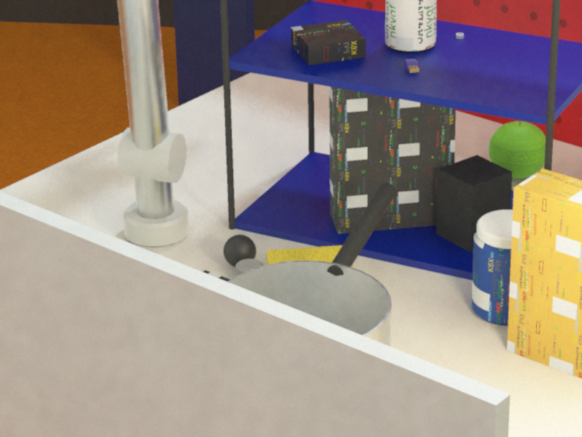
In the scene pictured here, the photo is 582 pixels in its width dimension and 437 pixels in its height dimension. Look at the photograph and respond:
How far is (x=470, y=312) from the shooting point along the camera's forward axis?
2218mm

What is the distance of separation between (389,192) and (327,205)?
26.9 cm

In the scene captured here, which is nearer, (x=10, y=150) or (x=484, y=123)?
(x=484, y=123)

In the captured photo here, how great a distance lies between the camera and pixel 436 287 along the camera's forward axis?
2276mm

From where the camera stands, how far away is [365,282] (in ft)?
6.81

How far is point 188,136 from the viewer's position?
106.33 inches

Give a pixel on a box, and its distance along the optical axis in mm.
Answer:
[328,42], 2299 mm

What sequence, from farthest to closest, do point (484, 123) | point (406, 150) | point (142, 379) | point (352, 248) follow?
point (484, 123) → point (406, 150) → point (352, 248) → point (142, 379)

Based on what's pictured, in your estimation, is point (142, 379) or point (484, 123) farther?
point (484, 123)

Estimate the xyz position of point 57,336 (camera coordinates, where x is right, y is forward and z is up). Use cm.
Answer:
(-22.8, 176.0, -11.6)

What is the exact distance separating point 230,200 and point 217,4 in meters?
2.35

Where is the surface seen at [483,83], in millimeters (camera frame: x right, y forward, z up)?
(239, 2238, 168)

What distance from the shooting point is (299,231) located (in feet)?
7.86

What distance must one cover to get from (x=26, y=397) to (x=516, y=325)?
23.80 inches

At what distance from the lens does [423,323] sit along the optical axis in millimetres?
2196

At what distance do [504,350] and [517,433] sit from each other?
17.5 centimetres

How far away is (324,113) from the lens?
276.9 cm

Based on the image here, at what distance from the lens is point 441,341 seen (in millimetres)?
2157
